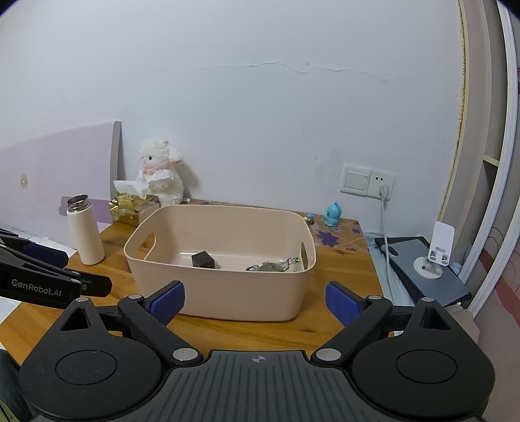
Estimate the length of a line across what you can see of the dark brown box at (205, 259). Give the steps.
Actual size ≈ 4.6 cm
Edges: (191, 259), (214, 259)
Apparent size = 214 - 191 = 23 px
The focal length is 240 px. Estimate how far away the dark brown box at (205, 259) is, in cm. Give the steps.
Depth = focal length × actual size / apparent size = 240 × 4.6 / 23 = 48.0 cm
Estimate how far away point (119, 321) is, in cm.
7.7
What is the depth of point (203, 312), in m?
0.353
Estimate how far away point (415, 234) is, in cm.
74.3
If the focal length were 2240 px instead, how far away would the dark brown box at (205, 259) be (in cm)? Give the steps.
Depth = focal length × actual size / apparent size = 2240 × 4.6 / 23 = 448.0 cm
